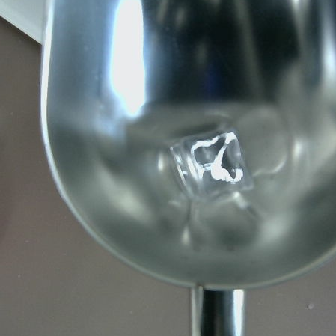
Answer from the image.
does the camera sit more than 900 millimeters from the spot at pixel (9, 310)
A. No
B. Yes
A
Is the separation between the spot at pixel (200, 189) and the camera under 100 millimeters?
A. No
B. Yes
A
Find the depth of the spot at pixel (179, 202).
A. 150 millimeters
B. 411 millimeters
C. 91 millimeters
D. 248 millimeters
A
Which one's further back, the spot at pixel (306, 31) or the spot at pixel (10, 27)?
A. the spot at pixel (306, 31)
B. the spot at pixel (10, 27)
B
